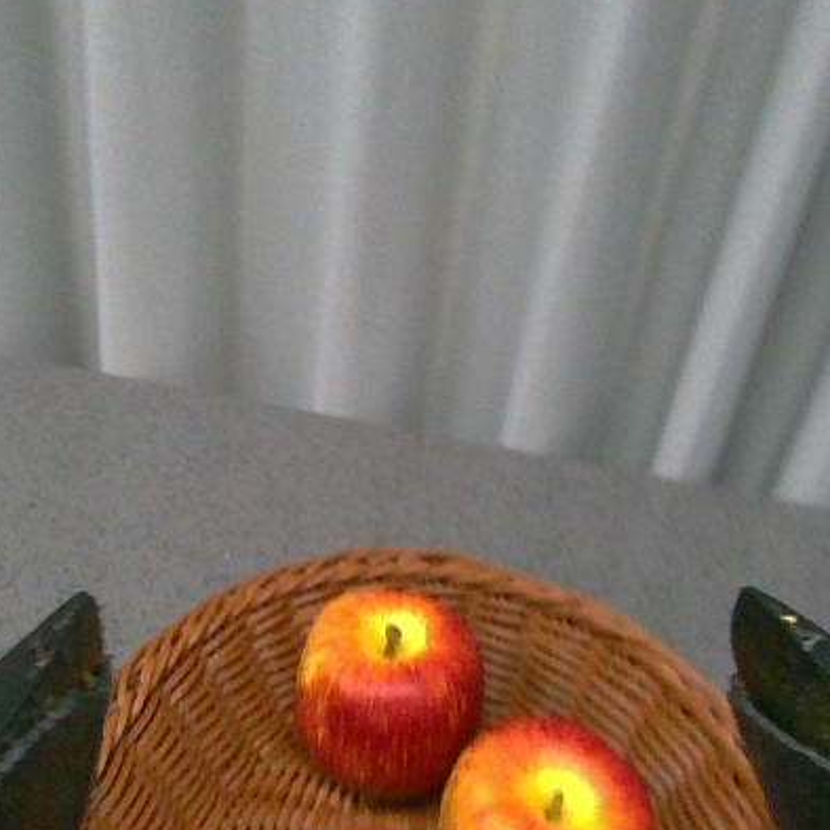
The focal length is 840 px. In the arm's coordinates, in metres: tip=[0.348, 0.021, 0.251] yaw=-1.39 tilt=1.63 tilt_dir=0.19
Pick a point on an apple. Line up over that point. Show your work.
Apple: at (546, 822)
Going straight down, the gripper lands: below the image
Error right in the image ≈ 0.072 m
Error up in the image ≈ 0.087 m
Image right, in the arm's axes = (cos(yaw), sin(yaw)) = (cos(-1.39), sin(-1.39)) = (0.180, -0.984)
Image up, in the arm's axes = (-sin(yaw), cos(yaw)) = (0.984, 0.180)
Move = error right × image right + error up × image up = 0.072 × (0.180, -0.984) + 0.087 × (0.984, 0.180) = (0.099, -0.055) m
Goal = tip + move = (0.348, 0.021) + (0.099, -0.055) = (0.447, -0.034) m
Distance to move = √(0.099² + (-0.055)²) = 0.113 m
Lined up already (within 0.02 m)? 0.113 ≥ 0.02, so no
